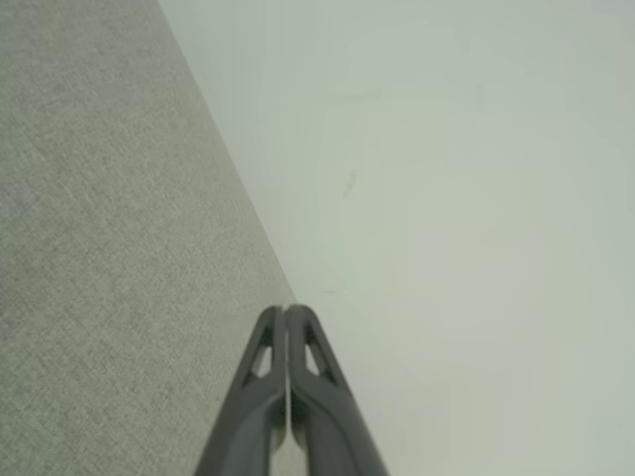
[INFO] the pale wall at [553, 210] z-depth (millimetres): 594
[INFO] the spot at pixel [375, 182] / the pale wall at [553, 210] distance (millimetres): 228
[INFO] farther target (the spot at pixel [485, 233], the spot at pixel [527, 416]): spot at pixel [527, 416]
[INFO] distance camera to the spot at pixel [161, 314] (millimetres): 203
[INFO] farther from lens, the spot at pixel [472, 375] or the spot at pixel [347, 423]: spot at pixel [472, 375]
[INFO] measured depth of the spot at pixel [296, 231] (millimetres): 650
